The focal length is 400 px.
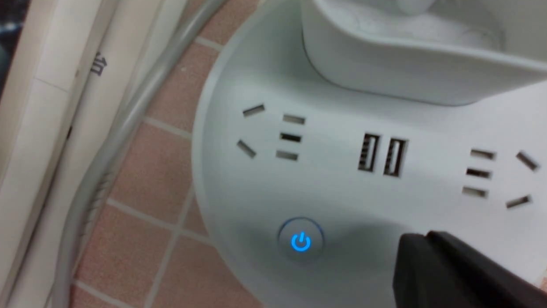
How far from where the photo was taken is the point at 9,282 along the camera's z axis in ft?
0.53

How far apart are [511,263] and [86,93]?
6.76 inches

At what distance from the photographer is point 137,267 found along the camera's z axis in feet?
0.56

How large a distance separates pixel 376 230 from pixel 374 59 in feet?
0.21

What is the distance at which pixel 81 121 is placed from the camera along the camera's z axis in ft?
0.55

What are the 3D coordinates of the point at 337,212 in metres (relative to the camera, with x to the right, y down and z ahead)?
(0.022, 0.020, 0.135)

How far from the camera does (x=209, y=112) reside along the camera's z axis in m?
0.14

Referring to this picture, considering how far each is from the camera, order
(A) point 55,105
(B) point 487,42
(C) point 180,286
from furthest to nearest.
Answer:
(C) point 180,286, (A) point 55,105, (B) point 487,42

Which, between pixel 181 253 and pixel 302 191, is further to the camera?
pixel 181 253

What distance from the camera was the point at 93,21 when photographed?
14.7cm

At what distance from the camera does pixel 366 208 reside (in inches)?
5.28

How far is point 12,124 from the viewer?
14.3cm

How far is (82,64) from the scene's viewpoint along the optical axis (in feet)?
0.50

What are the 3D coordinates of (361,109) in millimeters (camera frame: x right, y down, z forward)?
(30, -15, 134)

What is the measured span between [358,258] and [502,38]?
0.09 metres

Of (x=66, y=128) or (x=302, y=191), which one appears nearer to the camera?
(x=302, y=191)

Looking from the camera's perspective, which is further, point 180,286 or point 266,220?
point 180,286

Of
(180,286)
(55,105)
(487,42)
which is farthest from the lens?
(180,286)

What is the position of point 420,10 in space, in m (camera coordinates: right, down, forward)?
(0.048, -0.047, 0.131)

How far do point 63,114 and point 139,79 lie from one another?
32mm

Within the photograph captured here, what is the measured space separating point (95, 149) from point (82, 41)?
4.5cm

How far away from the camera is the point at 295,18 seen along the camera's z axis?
0.445ft

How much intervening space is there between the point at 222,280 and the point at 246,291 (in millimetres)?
11
